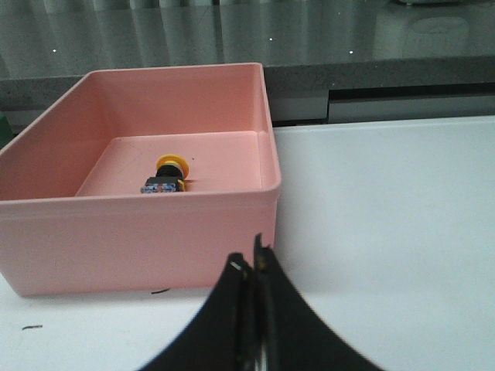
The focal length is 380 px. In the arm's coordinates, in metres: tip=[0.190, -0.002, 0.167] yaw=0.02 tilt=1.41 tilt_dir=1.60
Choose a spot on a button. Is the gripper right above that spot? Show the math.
Button: at (166, 176)
Spot straight below the gripper: below the picture
Offset right in the picture ~ -0.100 m
Offset up in the picture ~ 0.273 m
Picture right, in the arm's axes = (cos(yaw), sin(yaw)) = (cos(0.02), sin(0.02)) = (1.000, 0.020)
Picture up, in the arm's axes = (-sin(yaw), cos(yaw)) = (-0.020, 1.000)
Move = offset right * picture right + offset up * picture up = -0.100 * (1.000, 0.020) + 0.273 * (-0.020, 1.000) = (-0.105, 0.271) m
New position = tip + move = (0.190, -0.002) + (-0.105, 0.271) = (0.085, 0.269) m
Distance to move = sqrt((-0.105)**2 + 0.271**2) = 0.291 m
Lined up (within 0.02 m)? 0.291 >= 0.02, so no
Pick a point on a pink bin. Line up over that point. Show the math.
Pink bin: at (140, 233)
Spot straight below the gripper: below the picture
Offset right in the picture ~ -0.089 m
Offset up in the picture ~ 0.139 m
Picture right, in the arm's axes = (cos(yaw), sin(yaw)) = (cos(0.02), sin(0.02)) = (1.000, 0.020)
Picture up, in the arm's axes = (-sin(yaw), cos(yaw)) = (-0.020, 1.000)
Move = offset right * picture right + offset up * picture up = -0.089 * (1.000, 0.020) + 0.139 * (-0.020, 1.000) = (-0.092, 0.137) m
New position = tip + move = (0.190, -0.002) + (-0.092, 0.137) = (0.098, 0.135) m
Distance to move = sqrt((-0.092)**2 + 0.137**2) = 0.165 m
Already lined up (within 0.02 m)? 0.165 >= 0.02, so no
